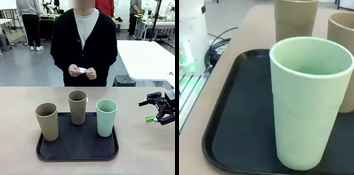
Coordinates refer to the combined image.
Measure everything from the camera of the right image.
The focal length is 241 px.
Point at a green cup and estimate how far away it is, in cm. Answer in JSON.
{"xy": [309, 98], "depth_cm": 22.3}
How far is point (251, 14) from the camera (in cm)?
76.9
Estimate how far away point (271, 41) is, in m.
0.612
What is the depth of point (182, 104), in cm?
63.2
